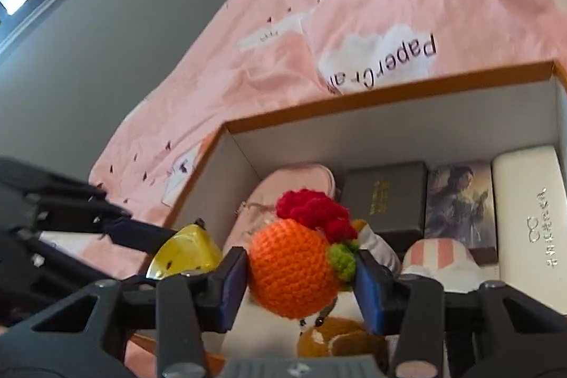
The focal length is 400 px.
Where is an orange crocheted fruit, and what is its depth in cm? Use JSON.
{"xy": [295, 282], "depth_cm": 12.7}
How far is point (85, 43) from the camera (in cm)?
133.0
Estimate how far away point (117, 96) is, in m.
1.448
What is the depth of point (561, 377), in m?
0.048
